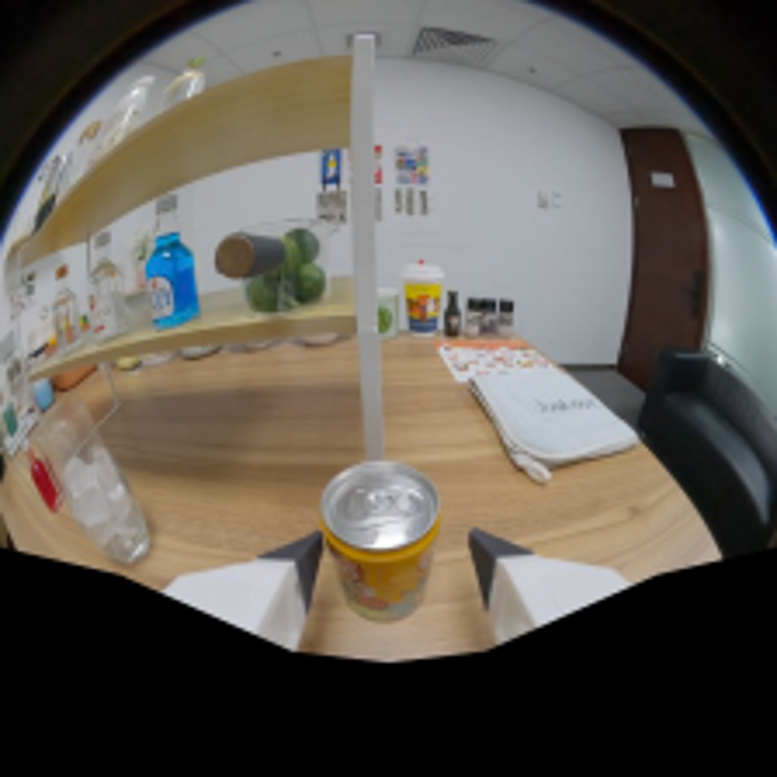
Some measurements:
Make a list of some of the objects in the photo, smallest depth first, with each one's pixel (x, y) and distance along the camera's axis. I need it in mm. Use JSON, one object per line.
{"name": "yellow beverage can", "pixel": [379, 518], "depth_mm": 119}
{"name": "green lime", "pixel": [293, 258], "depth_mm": 153}
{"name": "green lime", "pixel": [306, 241], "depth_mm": 153}
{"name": "blue liquid bottle", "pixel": [171, 289], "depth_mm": 154}
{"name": "green lime", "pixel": [261, 293], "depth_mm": 157}
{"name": "green lime", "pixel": [289, 286], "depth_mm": 159}
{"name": "green lime", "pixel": [310, 286], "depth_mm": 168}
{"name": "wooden shelf", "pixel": [227, 317], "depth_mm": 173}
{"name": "white fabric pouch", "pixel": [542, 417], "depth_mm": 314}
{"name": "spice jar", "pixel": [487, 320], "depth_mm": 610}
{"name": "spice jar", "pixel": [473, 324], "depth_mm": 613}

